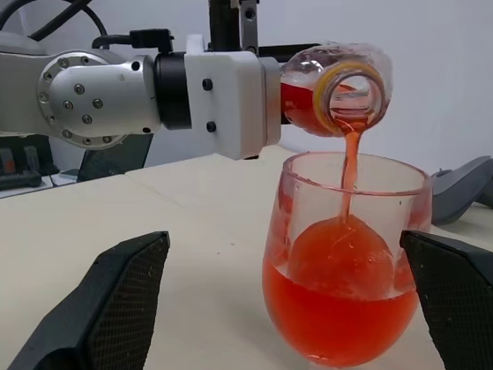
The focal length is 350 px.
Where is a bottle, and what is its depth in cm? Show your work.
Position in the image: (336, 85)
Edge pixels: (281, 90), (392, 90)
Apparent size = 392 - 281 = 111 px
Actual size ≈ 5.2 cm
Depth = focal length × actual size / apparent size = 350 × 5.2 / 111 = 16.4 cm
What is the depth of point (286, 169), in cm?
14.5
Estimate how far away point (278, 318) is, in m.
0.154
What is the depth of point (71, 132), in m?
0.208
